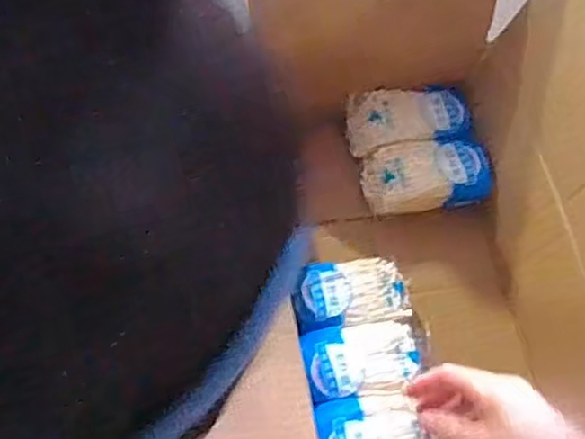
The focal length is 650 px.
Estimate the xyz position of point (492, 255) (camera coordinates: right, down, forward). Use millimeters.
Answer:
(270, 49, 879)

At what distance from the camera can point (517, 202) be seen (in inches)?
32.37

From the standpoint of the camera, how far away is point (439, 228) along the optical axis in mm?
926

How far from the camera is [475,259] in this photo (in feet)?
2.952

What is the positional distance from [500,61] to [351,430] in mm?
479

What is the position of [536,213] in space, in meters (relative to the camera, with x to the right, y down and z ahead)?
(0.296, -0.007, 0.794)

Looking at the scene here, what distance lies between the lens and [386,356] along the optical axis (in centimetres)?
73.8

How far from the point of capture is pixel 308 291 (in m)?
0.748

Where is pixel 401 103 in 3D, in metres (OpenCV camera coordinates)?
(0.147, -0.156, 0.876)

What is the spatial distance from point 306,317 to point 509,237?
0.975 ft

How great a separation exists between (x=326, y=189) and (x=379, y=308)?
0.760 feet

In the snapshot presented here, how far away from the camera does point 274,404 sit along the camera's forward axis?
0.593m

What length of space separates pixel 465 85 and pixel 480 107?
0.122 ft

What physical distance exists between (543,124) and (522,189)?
86 mm

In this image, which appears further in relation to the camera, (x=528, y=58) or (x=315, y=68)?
(x=315, y=68)

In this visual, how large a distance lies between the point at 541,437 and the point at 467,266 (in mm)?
504

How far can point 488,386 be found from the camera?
45.7 centimetres

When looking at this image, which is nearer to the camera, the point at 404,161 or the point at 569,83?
the point at 569,83

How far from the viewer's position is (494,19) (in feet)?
2.632

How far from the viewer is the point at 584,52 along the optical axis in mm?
699

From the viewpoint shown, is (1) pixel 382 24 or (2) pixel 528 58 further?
(1) pixel 382 24
